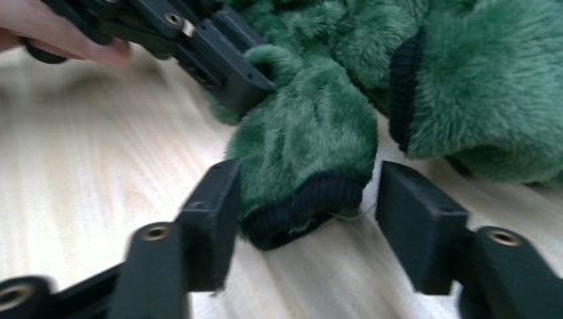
1. What's the camera depth reading for the point at (53,190)? Don't use digits.
fifteen centimetres
2. What's the camera depth reading for the point at (287,193)? Don't use digits.
ten centimetres
3. What's the camera depth reading for the point at (448,266)? Don't use digits.
six centimetres
4. What's the camera depth reading for the point at (412,194)? Don't use digits.
seven centimetres
5. What's the camera depth reading for the point at (160,72)? Don't use digits.
nineteen centimetres
6. What's the camera depth reading for the point at (86,231)? Don't use digits.
thirteen centimetres
7. Estimate depth: the point at (152,61). Don't use digits.
twenty centimetres
8. Estimate the distance that separates the point at (448,266) and the point at (160,72). Don't use digits.
nineteen centimetres
